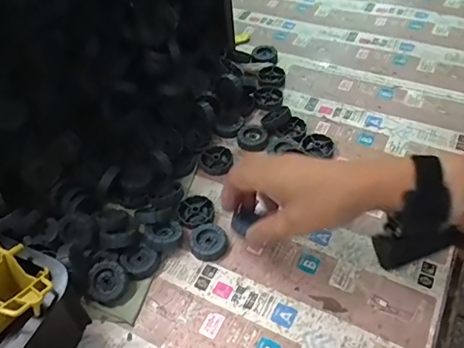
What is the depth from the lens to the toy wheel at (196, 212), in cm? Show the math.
Edges: (177, 212), (214, 212)
Real size across the line of sight: about 4.1 cm
Size in pixels = 214 - 177 = 37 px
Focal length: about 440 px
Depth = focal length * real size / size in pixels = 440 * 4.1 / 37 = 48.8 cm
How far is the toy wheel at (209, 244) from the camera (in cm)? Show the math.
Edges: (189, 242), (228, 242)
Real size across the line of sight: about 4.1 cm
Size in pixels = 228 - 189 = 39 px
Depth = focal length * real size / size in pixels = 440 * 4.1 / 39 = 46.3 cm
